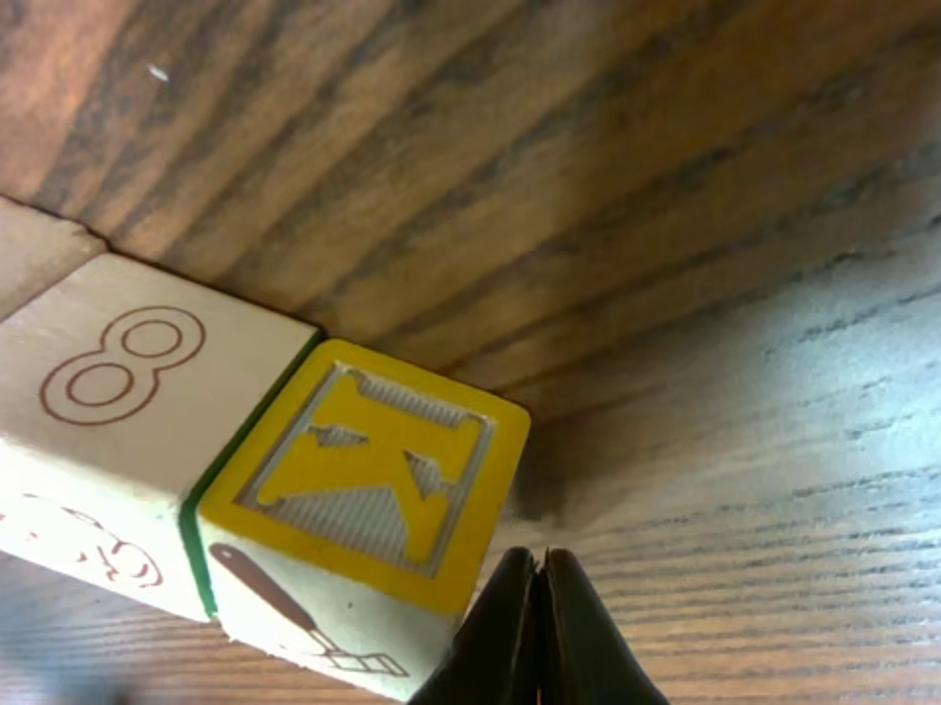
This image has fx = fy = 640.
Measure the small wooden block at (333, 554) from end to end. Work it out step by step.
Real size ≈ 4.1 cm
Opposite edges: (295, 660), (403, 364)
Apparent size = √((403 − 295)² + (660 − 364)²) = 315 px
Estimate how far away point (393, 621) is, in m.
0.07
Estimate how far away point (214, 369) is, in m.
0.08
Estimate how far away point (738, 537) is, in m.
0.09
